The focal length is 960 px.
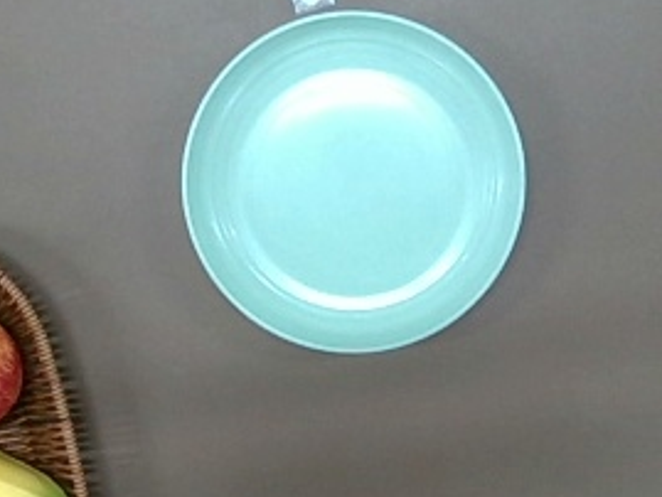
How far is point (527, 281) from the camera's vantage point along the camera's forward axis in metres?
0.574

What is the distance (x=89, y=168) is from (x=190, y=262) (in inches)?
3.31

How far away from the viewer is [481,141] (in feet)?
1.823

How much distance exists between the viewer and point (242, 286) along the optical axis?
566 millimetres

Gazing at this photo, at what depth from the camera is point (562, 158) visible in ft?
1.852

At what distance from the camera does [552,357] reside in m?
0.578

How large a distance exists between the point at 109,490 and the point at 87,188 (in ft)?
0.630

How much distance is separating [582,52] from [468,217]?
4.58 inches

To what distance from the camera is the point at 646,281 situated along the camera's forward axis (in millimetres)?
570

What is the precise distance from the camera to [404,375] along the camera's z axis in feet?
1.917

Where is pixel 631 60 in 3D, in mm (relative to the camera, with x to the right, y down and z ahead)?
(175, -110, 556)

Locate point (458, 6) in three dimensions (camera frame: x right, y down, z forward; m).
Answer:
(0.075, -0.142, 0.558)

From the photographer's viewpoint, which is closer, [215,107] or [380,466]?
[215,107]

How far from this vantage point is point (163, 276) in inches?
23.05

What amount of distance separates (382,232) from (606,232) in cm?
13.3

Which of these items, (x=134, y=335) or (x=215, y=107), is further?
(x=134, y=335)

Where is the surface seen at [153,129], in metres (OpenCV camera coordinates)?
(-0.107, -0.072, 0.575)

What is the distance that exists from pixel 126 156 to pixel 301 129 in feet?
0.355

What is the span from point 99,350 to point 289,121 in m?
0.185

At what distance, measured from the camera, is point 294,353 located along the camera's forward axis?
1.924 ft
